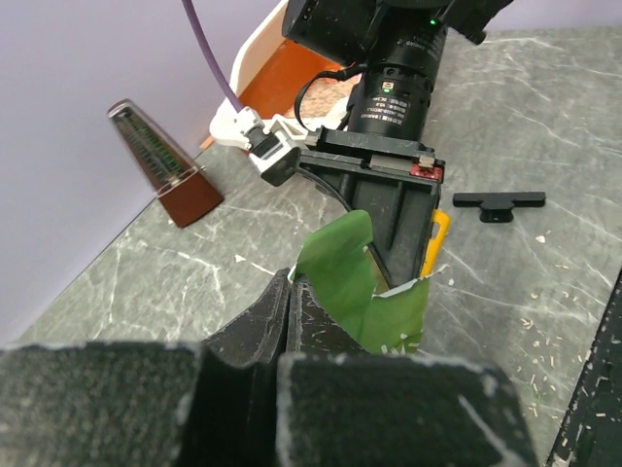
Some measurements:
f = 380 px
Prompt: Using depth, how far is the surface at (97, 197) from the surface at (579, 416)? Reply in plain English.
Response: The actual distance between the surface at (97, 197) and the surface at (579, 416) is close to 75 cm.

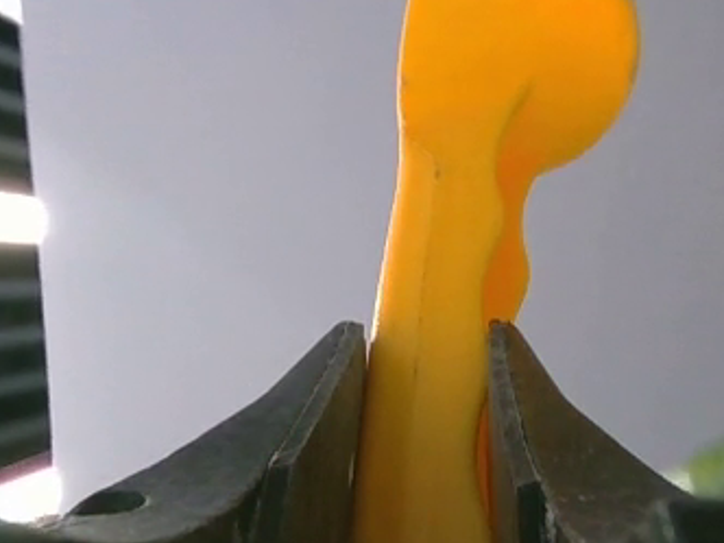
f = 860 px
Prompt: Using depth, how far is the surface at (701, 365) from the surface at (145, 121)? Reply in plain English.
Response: The actual distance between the surface at (701, 365) and the surface at (145, 121) is close to 65 cm.

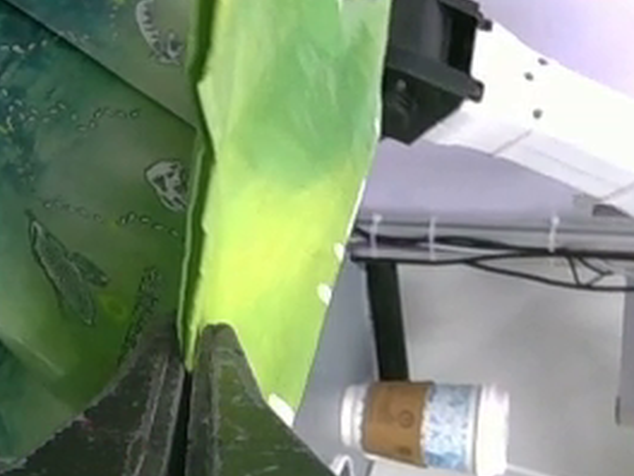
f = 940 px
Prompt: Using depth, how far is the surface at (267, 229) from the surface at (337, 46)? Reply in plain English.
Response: The actual distance between the surface at (267, 229) and the surface at (337, 46) is close to 5 cm.

